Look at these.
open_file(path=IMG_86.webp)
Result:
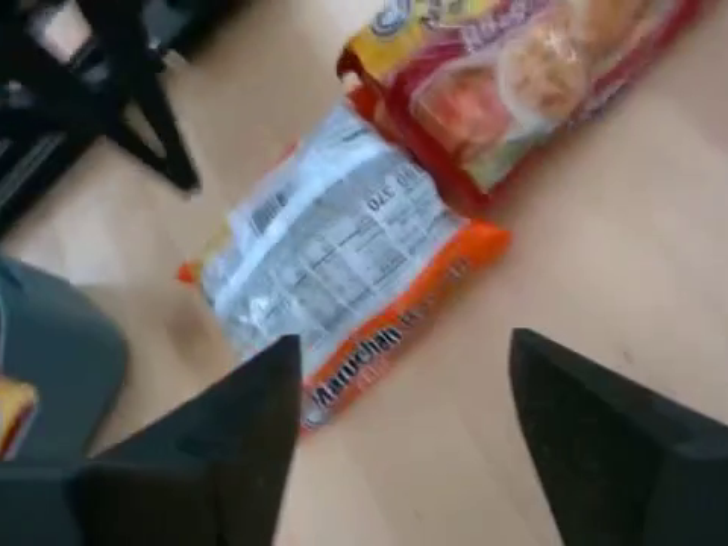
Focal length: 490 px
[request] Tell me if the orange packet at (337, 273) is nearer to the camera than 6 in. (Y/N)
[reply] N
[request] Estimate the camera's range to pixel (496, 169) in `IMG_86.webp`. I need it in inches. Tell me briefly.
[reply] Estimated at 8.0 in.
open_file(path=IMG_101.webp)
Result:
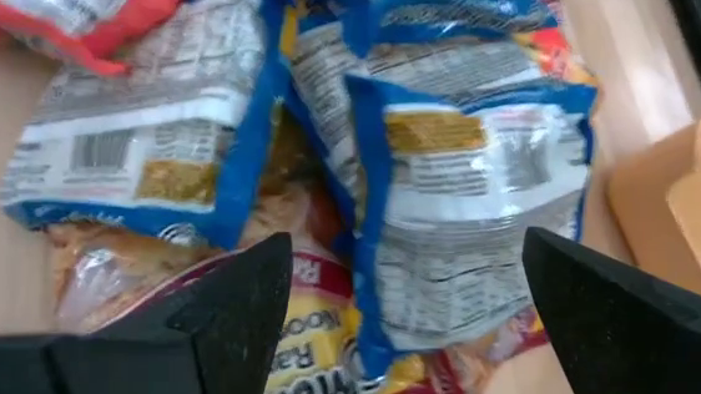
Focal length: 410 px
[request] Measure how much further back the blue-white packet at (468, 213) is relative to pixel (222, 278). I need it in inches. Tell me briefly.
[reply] by 2.3 in
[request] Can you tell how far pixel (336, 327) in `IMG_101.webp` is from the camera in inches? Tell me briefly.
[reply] 6.3 in or so.
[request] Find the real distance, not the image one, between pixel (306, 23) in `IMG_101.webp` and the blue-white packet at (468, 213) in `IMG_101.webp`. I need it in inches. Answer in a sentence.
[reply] That's roughly 4.4 in.
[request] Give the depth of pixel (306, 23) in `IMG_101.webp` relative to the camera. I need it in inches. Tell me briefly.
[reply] About 7.0 in.
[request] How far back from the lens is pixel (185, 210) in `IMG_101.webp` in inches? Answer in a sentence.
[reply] Pixel (185, 210) in `IMG_101.webp` sits about 5.8 in away.
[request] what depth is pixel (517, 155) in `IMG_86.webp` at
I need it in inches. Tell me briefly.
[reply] Estimated at 8.1 in.
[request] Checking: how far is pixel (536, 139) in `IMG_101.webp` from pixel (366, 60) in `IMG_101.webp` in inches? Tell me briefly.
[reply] Around 2.9 in, point to point.
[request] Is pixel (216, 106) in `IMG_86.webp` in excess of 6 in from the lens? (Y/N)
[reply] Y
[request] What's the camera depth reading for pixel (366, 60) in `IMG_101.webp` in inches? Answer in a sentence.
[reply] That's 6.5 in.
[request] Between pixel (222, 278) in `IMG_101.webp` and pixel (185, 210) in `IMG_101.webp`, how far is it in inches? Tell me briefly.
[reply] About 3.1 in.
